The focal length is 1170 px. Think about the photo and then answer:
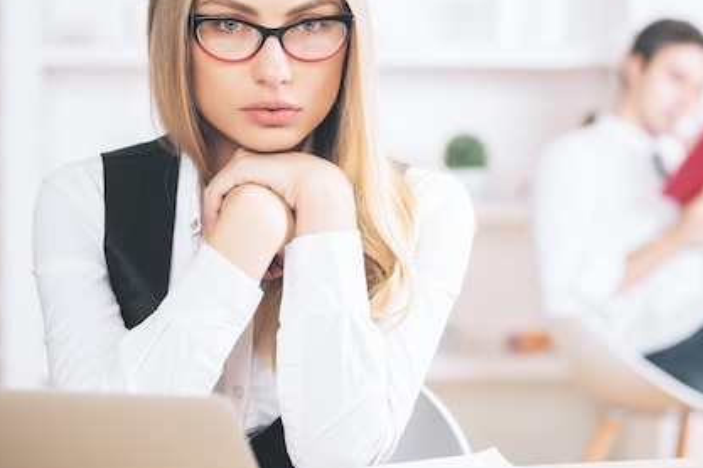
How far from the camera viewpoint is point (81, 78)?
363 centimetres

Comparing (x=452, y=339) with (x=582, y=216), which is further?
(x=452, y=339)

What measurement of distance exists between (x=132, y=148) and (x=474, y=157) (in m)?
2.09

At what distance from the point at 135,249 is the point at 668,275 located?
2.06m

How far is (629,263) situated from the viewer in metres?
3.03

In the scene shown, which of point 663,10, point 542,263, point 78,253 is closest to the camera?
point 78,253

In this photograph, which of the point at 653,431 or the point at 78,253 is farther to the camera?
the point at 653,431

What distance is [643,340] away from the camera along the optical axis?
305cm

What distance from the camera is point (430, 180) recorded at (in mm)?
1519

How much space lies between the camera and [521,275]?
146 inches

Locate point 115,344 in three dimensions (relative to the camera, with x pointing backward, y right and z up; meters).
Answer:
(-1.31, -0.26, -0.12)

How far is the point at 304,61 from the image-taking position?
135 centimetres

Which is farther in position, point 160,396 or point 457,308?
point 457,308

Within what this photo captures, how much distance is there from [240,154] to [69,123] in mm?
2366

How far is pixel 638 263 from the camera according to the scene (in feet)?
9.92

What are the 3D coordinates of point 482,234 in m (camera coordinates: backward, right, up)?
(-3.68, 0.41, 0.00)

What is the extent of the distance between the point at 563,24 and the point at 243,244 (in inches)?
104

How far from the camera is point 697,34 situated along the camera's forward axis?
10.3 feet

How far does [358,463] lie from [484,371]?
7.39 ft

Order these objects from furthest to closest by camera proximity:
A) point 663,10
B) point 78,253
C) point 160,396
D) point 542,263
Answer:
1. point 663,10
2. point 542,263
3. point 78,253
4. point 160,396

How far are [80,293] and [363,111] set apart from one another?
39cm

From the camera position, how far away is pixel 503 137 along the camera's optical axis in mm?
3671

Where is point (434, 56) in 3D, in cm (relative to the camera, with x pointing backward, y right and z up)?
(-344, 24, 52)
